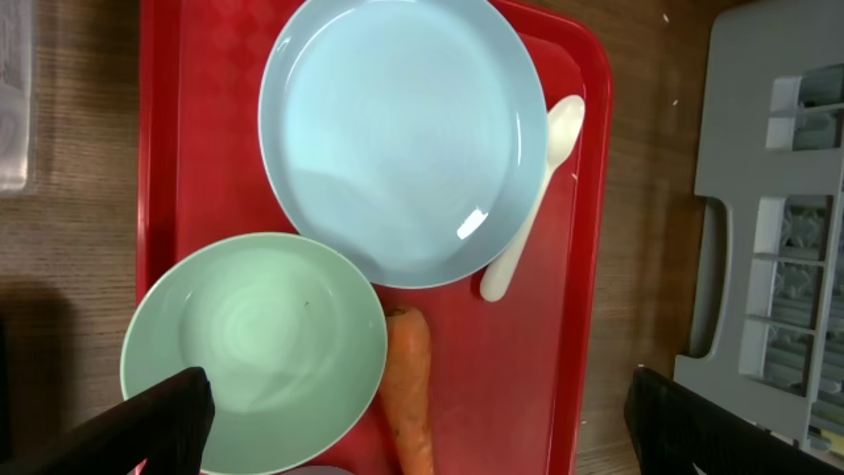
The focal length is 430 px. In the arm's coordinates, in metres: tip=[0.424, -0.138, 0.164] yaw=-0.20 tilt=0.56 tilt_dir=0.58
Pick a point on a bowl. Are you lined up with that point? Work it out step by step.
Bowl: pixel (261, 312)
Spot straight below the gripper: (303, 276)
Gap right in the image ≈ -0.023 m
Gap up in the image ≈ -0.020 m
Image right, in the arm's axes = (cos(yaw), sin(yaw)) = (cos(-0.20), sin(-0.20)) = (0.980, -0.199)
Image up, in the arm's axes = (-sin(yaw), cos(yaw)) = (0.199, 0.980)
Move = gap right × image right + gap up × image up = -0.023 × (0.980, -0.199) + (-0.020) × (0.199, 0.980) = (-0.027, -0.015) m
Target = tip + move = (0.424, -0.138) + (-0.027, -0.015) = (0.397, -0.153) m
Length of the move = √((-0.027)² + (-0.015)²) = 0.031 m
Lined up (within 0.02 m)? 0.031 ≥ 0.02, so no
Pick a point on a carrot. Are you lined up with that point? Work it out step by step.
Carrot: pixel (402, 389)
Spot straight below the gripper: (303, 276)
Gap right in the image ≈ 0.052 m
Gap up in the image ≈ -0.066 m
Image right, in the arm's axes = (cos(yaw), sin(yaw)) = (cos(-0.20), sin(-0.20)) = (0.980, -0.199)
Image up, in the arm's axes = (-sin(yaw), cos(yaw)) = (0.199, 0.980)
Move = gap right × image right + gap up × image up = 0.052 × (0.980, -0.199) + (-0.066) × (0.199, 0.980) = (0.038, -0.075) m
Target = tip + move = (0.424, -0.138) + (0.038, -0.075) = (0.462, -0.213) m
Length of the move = √(0.038² + (-0.075)²) = 0.084 m
Lined up (within 0.02 m)? 0.084 ≥ 0.02, so no
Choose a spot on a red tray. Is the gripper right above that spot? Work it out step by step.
Red tray: pixel (508, 370)
Spot straight below the gripper: (303, 276)
Gap right in the image ≈ 0.152 m
Gap up in the image ≈ -0.081 m
Image right, in the arm's axes = (cos(yaw), sin(yaw)) = (cos(-0.20), sin(-0.20)) = (0.980, -0.199)
Image up, in the arm's axes = (-sin(yaw), cos(yaw)) = (0.199, 0.980)
Move = gap right × image right + gap up × image up = 0.152 × (0.980, -0.199) + (-0.081) × (0.199, 0.980) = (0.133, -0.110) m
Target = tip + move = (0.424, -0.138) + (0.133, -0.110) = (0.557, -0.248) m
Length of the move = √(0.133² + (-0.110)²) = 0.173 m
Lined up (within 0.02 m)? 0.173 ≥ 0.02, so no
